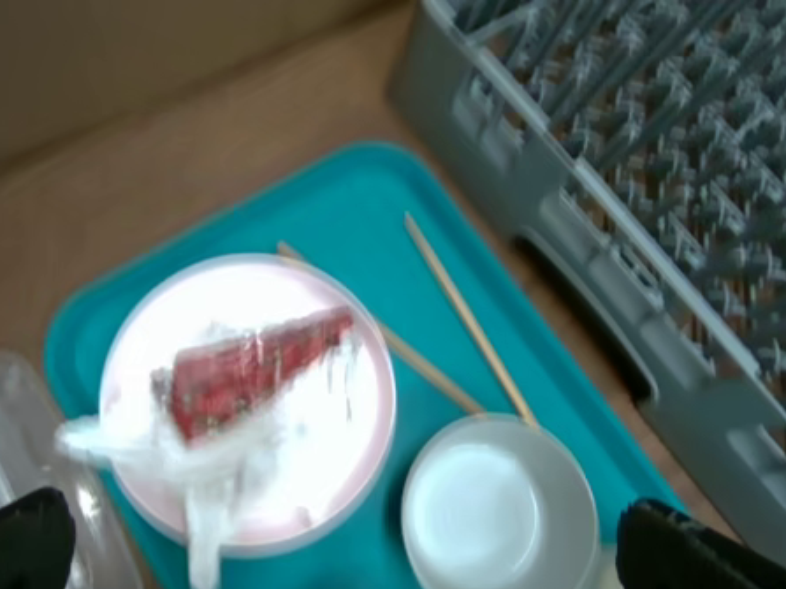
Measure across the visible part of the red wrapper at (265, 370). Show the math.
Actual size ≈ 10.3 cm
Opposite edges: (170, 400), (329, 351)
Apparent size = √((329 − 170)² + (400 − 351)²) = 166 px
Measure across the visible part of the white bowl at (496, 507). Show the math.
Actual size ≈ 11.7 cm
Opposite edges: (403, 523), (596, 523)
Apparent size = 596 − 403 = 193 px
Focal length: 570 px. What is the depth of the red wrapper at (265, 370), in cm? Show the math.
Depth = focal length × actual size / apparent size = 570 × 10.3 / 166 = 35.4 cm
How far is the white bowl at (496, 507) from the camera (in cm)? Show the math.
Depth = focal length × actual size / apparent size = 570 × 11.7 / 193 = 34.6 cm
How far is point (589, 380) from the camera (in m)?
0.404
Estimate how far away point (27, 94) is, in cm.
36.8
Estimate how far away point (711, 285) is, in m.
0.446
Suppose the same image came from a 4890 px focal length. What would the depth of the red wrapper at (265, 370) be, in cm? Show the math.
Depth = focal length × actual size / apparent size = 4890 × 10.3 / 166 = 303.4 cm
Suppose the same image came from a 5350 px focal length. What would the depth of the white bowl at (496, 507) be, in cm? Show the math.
Depth = focal length × actual size / apparent size = 5350 × 11.7 / 193 = 324.3 cm
